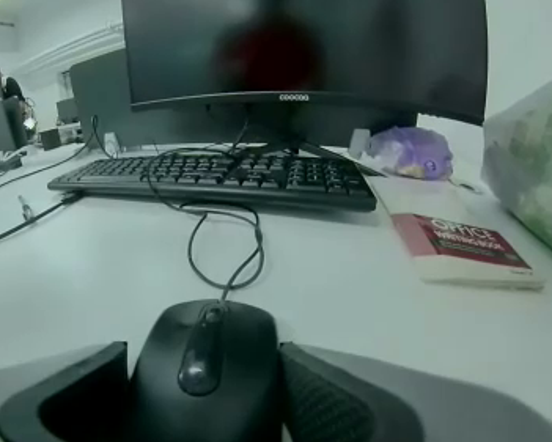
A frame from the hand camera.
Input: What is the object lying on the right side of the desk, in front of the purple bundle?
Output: It is a writing book with a red and white cover.
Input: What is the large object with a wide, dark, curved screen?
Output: It is a computer monitor.
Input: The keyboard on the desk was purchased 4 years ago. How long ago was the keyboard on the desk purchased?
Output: 4 years ago
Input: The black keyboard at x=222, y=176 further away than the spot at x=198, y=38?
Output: No.
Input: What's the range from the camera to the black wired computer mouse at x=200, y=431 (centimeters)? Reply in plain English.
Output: The camera sees the black wired computer mouse at x=200, y=431 at a depth of 6.8 cm.
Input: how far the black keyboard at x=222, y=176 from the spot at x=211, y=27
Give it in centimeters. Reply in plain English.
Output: The distance separating the black keyboard at x=222, y=176 and the spot at x=211, y=27 is roughly 27.6 cm.
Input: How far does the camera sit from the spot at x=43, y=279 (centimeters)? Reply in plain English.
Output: The depth at the spot at x=43, y=279 is 12.7 cm.
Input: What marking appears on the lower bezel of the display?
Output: A small row of light-coloured lettering is printed at the centre of the bezel.
